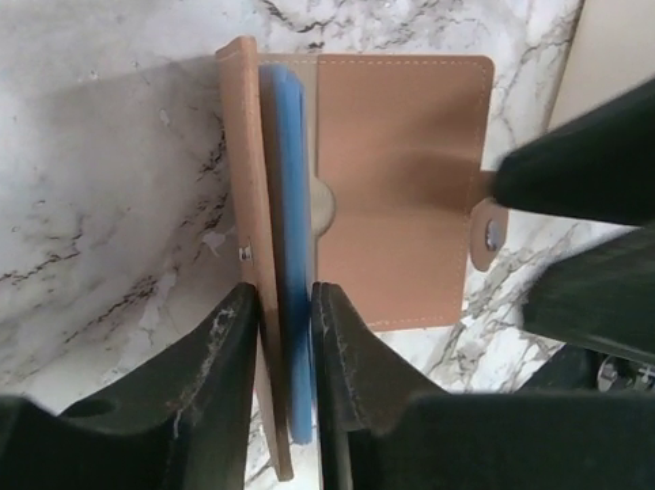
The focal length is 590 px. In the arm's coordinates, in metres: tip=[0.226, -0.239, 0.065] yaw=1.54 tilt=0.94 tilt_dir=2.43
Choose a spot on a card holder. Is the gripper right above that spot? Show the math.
Card holder: pixel (409, 220)
Spot straight below the gripper: (288, 295)
Error right in the image ≈ 0.075 m
Error up in the image ≈ 0.006 m
Image right, in the arm's axes = (cos(yaw), sin(yaw)) = (cos(1.54), sin(1.54)) = (0.031, 1.000)
Image up, in the arm's axes = (-sin(yaw), cos(yaw)) = (-1.000, 0.031)
Move = error right × image right + error up × image up = 0.075 × (0.031, 1.000) + 0.006 × (-1.000, 0.031) = (-0.004, 0.075) m
New position = tip + move = (0.226, -0.239) + (-0.004, 0.075) = (0.222, -0.164) m
Distance to move = √((-0.004)² + 0.075²) = 0.075 m
Lined up (within 0.02 m)? 0.075 ≥ 0.02, so no
